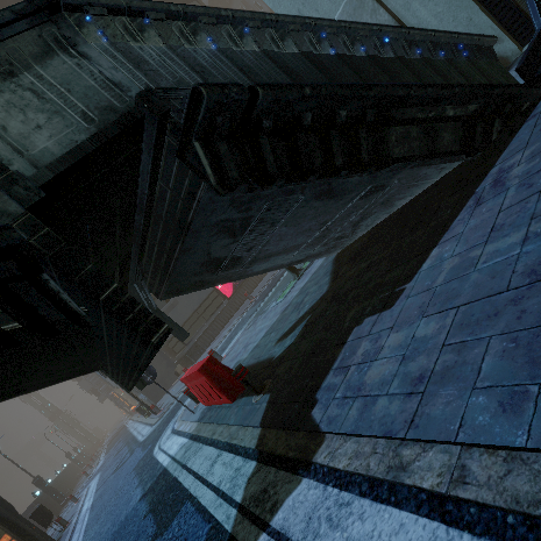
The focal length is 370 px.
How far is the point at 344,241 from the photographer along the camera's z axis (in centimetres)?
819

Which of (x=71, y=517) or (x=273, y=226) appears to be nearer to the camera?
(x=273, y=226)

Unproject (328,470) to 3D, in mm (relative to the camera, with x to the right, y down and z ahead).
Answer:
(476, 1636, 2957)

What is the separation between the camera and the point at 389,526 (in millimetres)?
2068

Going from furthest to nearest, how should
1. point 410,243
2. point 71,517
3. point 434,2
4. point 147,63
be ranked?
point 71,517, point 434,2, point 410,243, point 147,63

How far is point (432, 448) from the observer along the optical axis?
2.17 metres

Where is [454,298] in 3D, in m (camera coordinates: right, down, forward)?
(1.57, 0.25, 3.13)

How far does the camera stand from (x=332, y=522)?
245 centimetres

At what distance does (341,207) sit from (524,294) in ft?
11.9

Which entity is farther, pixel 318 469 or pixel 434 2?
pixel 434 2

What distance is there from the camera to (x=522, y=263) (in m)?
2.70

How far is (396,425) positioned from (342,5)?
33.6 ft

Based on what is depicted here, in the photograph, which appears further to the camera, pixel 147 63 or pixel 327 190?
pixel 327 190

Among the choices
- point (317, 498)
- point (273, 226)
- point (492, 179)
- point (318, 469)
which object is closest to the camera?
point (317, 498)

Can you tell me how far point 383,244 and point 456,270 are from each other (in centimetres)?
279

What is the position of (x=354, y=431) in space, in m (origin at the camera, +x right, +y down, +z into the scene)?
(0.68, 1.30, 2.93)

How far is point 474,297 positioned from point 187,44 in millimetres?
3427

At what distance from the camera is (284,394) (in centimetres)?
491

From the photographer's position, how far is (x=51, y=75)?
2.99 metres

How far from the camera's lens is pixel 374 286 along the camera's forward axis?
16.6 feet

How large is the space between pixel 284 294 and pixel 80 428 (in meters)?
70.5

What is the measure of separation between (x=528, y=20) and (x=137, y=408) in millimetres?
22822

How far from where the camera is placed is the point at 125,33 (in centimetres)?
338
